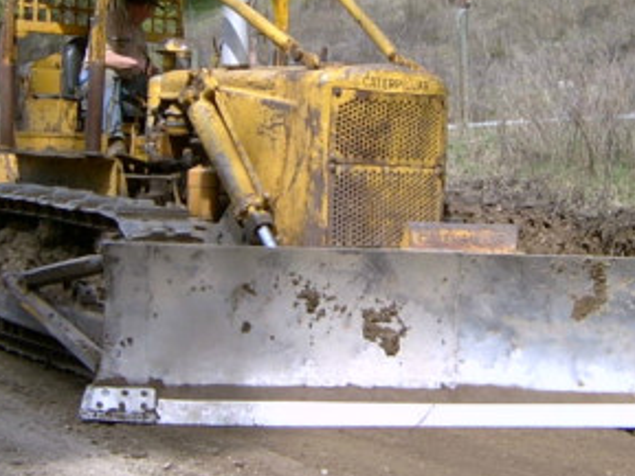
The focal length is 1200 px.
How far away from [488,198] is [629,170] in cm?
113

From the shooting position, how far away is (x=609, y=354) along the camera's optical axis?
5556 mm

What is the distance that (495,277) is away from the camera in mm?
5459

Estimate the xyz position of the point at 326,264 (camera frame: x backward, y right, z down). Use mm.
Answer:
(-5329, 39, 114)

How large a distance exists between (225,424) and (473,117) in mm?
7441

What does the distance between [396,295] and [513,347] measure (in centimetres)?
59

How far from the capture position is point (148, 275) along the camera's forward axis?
5309 millimetres

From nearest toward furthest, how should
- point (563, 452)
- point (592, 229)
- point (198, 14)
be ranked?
point (563, 452) < point (592, 229) < point (198, 14)

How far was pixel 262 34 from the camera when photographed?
626 cm

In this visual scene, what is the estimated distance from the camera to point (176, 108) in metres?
6.35

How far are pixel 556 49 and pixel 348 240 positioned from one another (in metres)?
6.96

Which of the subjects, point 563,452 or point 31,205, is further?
point 31,205

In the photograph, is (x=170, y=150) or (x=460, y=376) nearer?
(x=460, y=376)

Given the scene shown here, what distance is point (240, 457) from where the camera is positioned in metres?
5.02

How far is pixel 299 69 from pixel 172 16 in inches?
76.1

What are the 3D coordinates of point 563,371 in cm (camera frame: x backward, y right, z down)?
(-551, 112, 61)

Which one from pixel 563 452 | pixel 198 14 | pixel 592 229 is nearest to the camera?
pixel 563 452

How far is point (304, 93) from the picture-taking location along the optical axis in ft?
19.0

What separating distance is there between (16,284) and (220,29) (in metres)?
1.75

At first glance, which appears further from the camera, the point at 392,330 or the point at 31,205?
the point at 31,205

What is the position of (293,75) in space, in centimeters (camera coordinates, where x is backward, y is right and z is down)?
(-588, -12, -80)

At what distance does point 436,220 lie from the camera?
6135mm

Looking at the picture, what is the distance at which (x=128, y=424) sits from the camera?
536cm
